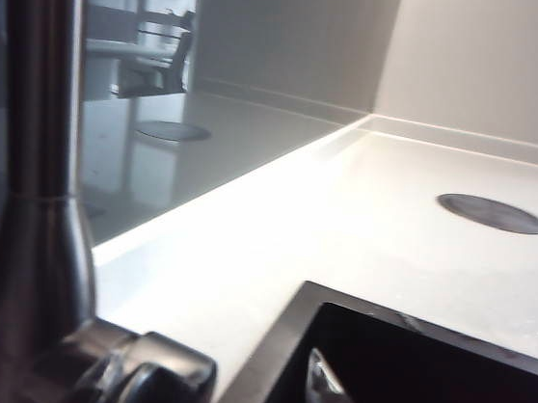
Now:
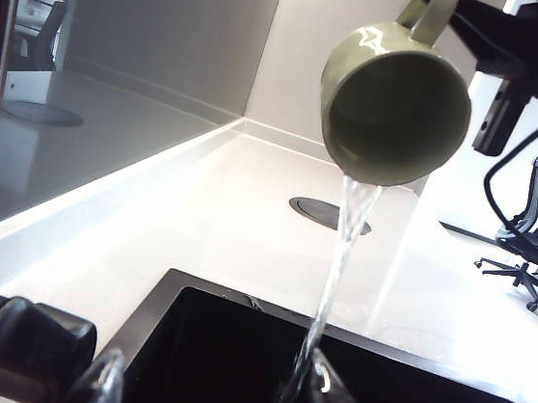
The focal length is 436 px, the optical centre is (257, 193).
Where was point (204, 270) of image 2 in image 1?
[344, 282]
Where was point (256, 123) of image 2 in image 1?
[387, 118]
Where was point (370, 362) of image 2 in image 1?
out of view
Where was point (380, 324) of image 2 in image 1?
out of view
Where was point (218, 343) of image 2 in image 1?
[368, 371]
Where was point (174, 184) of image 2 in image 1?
[302, 189]
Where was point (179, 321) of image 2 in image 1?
[320, 343]
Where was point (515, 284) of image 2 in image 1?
out of view
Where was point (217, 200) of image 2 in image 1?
[350, 202]
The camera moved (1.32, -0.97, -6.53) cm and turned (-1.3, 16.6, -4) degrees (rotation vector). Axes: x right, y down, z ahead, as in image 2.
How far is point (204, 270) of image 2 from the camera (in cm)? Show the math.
Match in image 1: (344, 282)
Lens distortion: small
Corrected for the turn = (344, 282) rotated by (1.3, -16.6, 4) degrees = (210, 272)
Disparity in x = 210 - 204 = 6 px, too small to triangulate
Estimated depth ≈ 50.8 cm
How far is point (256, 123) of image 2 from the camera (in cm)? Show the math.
Match in image 1: (387, 118)
Lens distortion: small
Corrected for the turn = (387, 118) rotated by (1.3, -16.6, 4) degrees = (262, 116)
Disparity in y = 116 - 123 = -7 px, too small to triangulate
Estimated depth ≈ 134.5 cm
